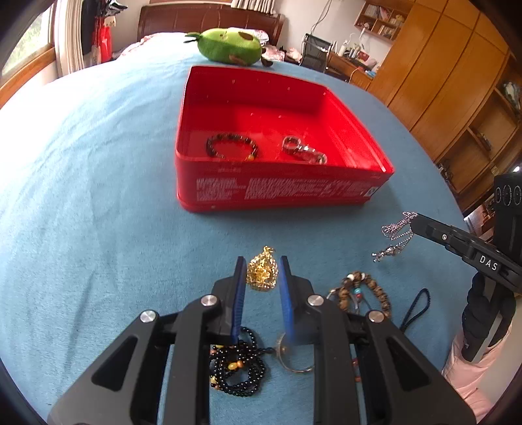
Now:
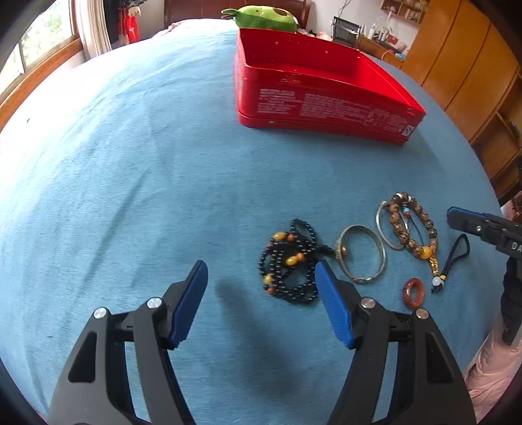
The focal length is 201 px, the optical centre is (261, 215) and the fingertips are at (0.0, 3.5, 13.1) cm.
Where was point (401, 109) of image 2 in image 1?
[364, 175]
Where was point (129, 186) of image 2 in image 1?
[81, 286]
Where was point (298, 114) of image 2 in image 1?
[242, 198]
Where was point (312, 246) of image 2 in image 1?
[252, 352]
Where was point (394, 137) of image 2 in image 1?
[354, 199]
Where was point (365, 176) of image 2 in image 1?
[315, 261]
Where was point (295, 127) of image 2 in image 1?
[240, 208]
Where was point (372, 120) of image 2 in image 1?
[329, 191]
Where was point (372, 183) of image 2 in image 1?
[321, 268]
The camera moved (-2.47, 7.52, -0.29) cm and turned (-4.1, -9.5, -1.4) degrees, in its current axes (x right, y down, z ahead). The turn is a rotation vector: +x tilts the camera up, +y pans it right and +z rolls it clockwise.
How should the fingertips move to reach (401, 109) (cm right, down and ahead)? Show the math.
Match in image 1: (364, 175)
Lens distortion: too large to triangulate
Depth ≈ 17.4 cm
Right of the camera ≈ 16.8 cm
Down from the camera ≈ -12.8 cm
Offset = (right, down, depth) - fingertips = (16.8, -12.8, 17.4) - (0.0, 3.5, 13.1) = (16.8, -16.3, 4.3) cm
Would the fingertips close on that exact spot? no
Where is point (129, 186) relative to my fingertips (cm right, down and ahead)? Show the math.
Match in image 1: (81, 286)
Lens distortion: too large to triangulate
Depth ≈ 14.7 cm
Right of the camera ≈ -11.7 cm
Down from the camera ≈ -2.5 cm
Offset = (right, down, depth) - fingertips = (-11.7, -2.5, 14.7) - (0.0, 3.5, 13.1) = (-11.7, -6.0, 1.6) cm
Would the fingertips close on that exact spot? no
